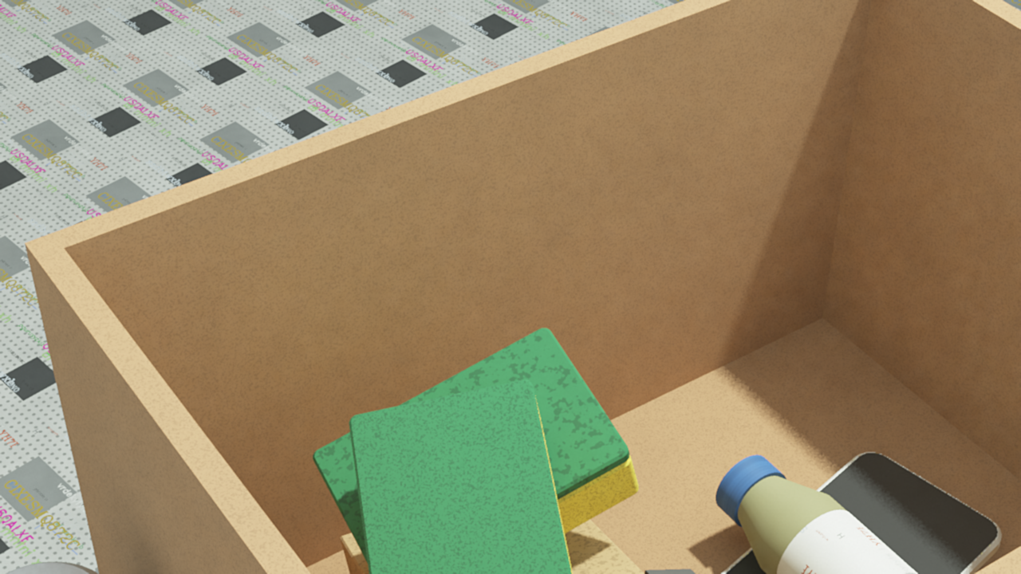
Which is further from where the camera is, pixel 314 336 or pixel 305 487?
pixel 305 487

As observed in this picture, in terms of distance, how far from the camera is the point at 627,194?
76.9 centimetres

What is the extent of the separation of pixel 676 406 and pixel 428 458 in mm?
280

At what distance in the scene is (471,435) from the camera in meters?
0.609

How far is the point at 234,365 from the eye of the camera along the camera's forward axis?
691mm

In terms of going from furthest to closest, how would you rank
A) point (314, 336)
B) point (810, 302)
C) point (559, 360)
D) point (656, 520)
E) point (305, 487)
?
point (810, 302)
point (656, 520)
point (305, 487)
point (314, 336)
point (559, 360)

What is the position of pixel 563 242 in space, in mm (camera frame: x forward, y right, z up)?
(763, 23, 19)

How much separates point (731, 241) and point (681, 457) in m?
0.105

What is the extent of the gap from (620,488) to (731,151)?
8.05 inches

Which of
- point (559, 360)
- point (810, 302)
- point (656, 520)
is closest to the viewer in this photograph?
point (559, 360)

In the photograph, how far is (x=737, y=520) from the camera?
30.53 inches

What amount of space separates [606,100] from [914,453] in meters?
0.244

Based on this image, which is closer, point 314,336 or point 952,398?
point 314,336

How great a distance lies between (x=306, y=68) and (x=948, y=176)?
158.9 centimetres

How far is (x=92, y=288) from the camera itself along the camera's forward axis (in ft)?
1.954

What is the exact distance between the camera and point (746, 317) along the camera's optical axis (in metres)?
0.874

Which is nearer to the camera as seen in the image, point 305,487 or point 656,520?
point 305,487

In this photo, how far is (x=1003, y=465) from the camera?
2.733ft

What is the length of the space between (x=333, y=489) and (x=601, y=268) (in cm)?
19.1

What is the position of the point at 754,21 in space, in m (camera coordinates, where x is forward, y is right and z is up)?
(0.754, 0.104, 0.113)

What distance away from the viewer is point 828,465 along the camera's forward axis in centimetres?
83.4

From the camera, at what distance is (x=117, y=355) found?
57.1 centimetres

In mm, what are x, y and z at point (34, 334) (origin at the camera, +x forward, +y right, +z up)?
(1900, -510, -51)
